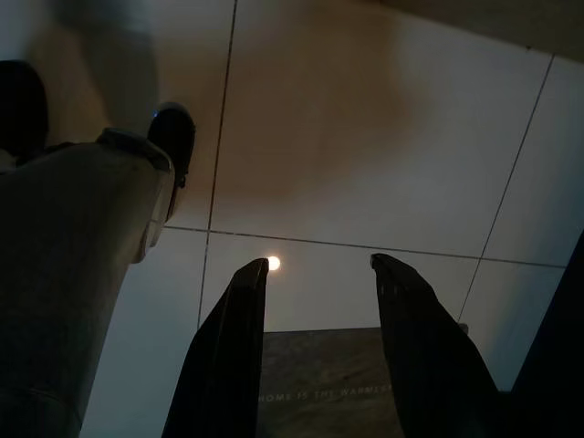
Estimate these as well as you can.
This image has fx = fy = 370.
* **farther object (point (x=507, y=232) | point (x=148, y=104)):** Point (x=507, y=232)
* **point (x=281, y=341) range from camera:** 75.0 cm
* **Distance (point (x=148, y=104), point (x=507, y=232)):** 73.8 cm
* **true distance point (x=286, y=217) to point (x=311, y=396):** 42.7 cm
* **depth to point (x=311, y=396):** 80.9 cm
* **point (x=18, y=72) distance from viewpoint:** 50.4 cm
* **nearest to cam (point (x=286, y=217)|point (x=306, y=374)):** Point (x=286, y=217)
